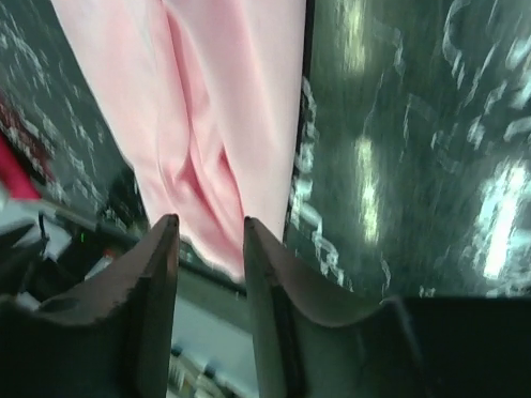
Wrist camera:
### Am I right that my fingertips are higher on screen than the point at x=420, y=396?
Yes.

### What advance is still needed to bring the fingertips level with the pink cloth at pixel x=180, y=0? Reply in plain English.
The pink cloth at pixel x=180, y=0 lies ahead of the gripper tips, along the gripper axis, by 12.6 centimeters.

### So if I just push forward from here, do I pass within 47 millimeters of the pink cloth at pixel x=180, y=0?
Yes

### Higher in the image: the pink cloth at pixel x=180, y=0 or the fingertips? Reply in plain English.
The pink cloth at pixel x=180, y=0 is higher in the image.

